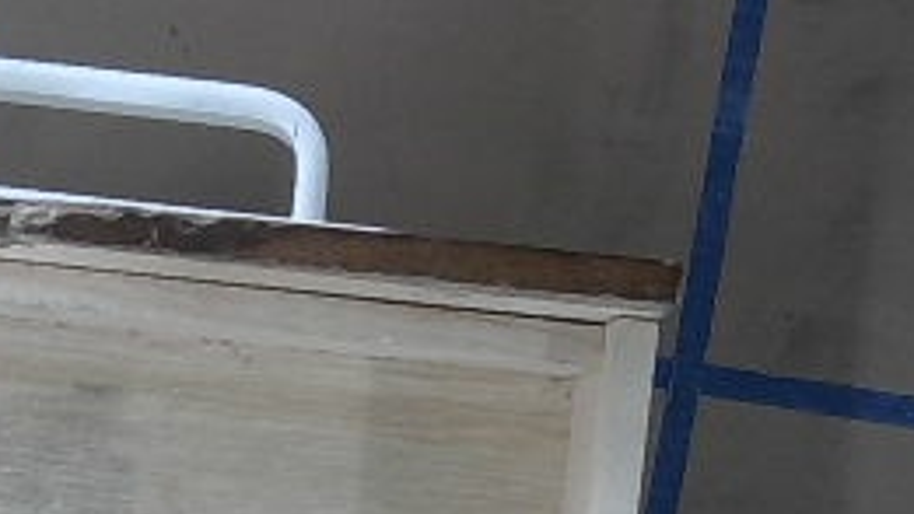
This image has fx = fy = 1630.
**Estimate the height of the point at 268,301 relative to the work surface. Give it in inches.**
5.9

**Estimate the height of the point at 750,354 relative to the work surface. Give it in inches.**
0.0

